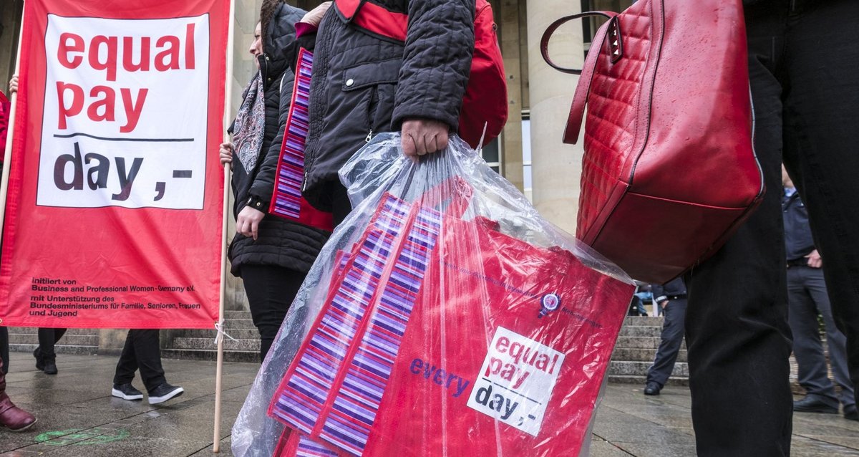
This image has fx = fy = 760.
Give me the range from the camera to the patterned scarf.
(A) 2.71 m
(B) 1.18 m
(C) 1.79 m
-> (A)
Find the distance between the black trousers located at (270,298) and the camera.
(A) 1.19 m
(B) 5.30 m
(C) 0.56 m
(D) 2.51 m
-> (D)
